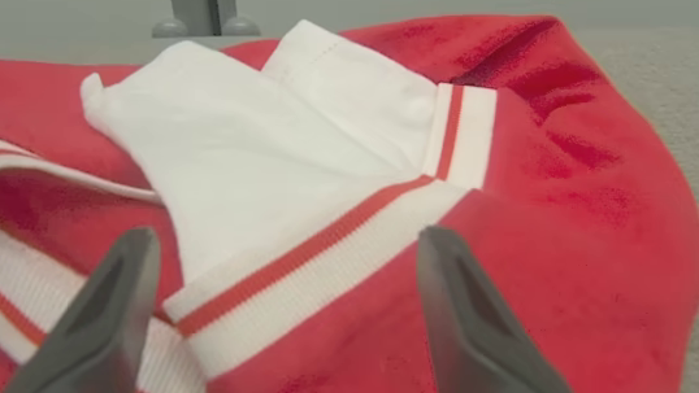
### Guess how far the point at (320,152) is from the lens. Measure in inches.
Approximately 6.2in.

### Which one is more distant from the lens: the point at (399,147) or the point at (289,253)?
That would be the point at (399,147).

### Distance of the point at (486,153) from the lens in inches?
7.5in or so.

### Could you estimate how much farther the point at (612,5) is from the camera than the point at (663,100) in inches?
Looks like 13.9in.

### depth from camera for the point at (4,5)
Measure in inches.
Roughly 23.9in from the viewpoint.

